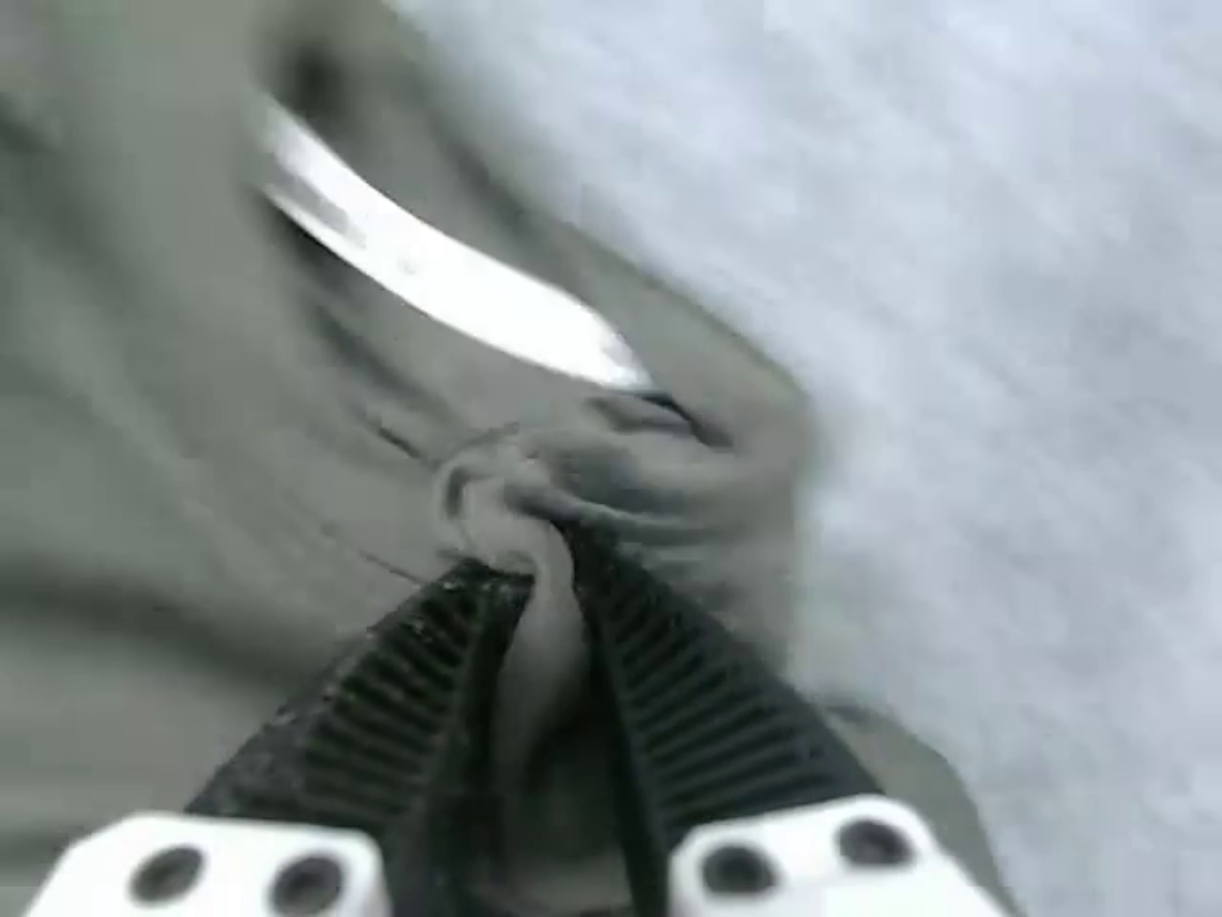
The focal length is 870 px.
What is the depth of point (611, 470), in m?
0.124
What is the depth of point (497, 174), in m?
0.118
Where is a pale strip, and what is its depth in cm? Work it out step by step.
Pixel: (442, 268)
Endpoints: (416, 308), (460, 241)
Span in pixels = √((460 - 416)² + (308 - 241)²) = 80 px
True span ≈ 1.1 cm
Depth = focal length · true span / span in pixels = 870 · 1.1 / 80 = 12.0 cm
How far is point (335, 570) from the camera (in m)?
0.130
